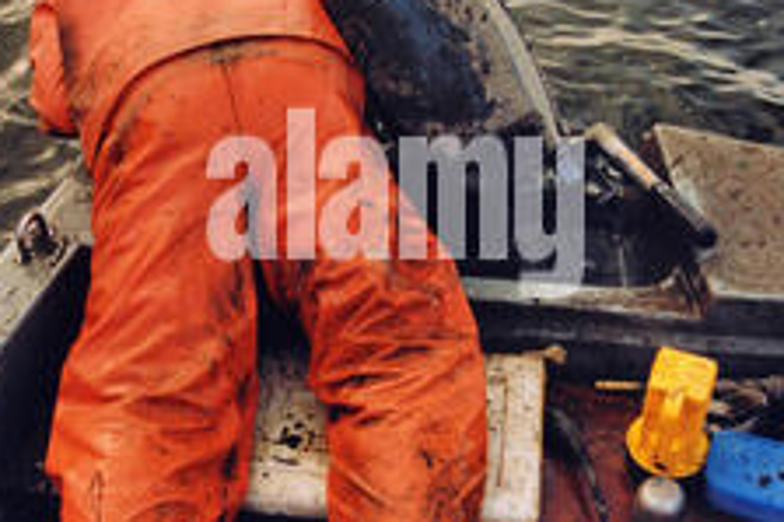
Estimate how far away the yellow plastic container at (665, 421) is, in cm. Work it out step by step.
Edges: (690, 352), (659, 477)
Actual size ≈ 35.6 cm
Size in pixels = √((690 - 659)² + (477 - 352)²) = 129 px
Focal length ≈ 1050 px
Distance from the camera = focal length × actual size / size in pixels = 1050 × 35.6 / 129 = 289.8 cm
